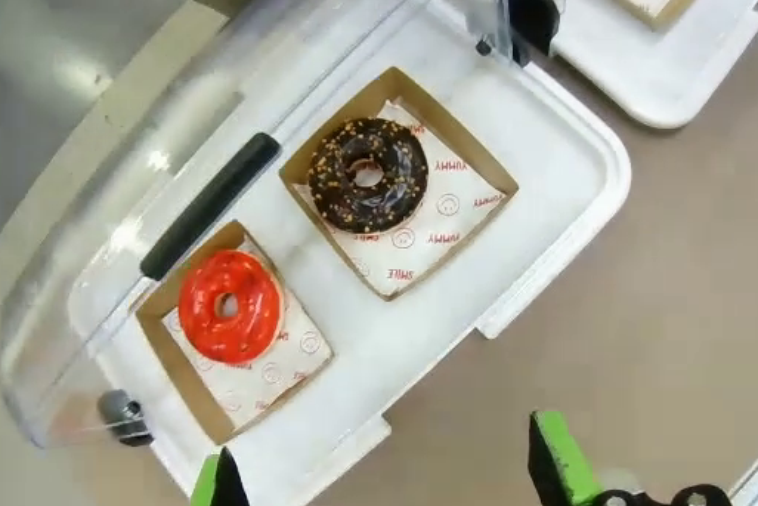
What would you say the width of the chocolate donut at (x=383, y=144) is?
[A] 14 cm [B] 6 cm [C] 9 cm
C
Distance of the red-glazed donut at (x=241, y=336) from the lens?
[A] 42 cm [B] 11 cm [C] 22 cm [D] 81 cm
A
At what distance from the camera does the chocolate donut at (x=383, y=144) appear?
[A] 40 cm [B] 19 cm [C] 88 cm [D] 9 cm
A
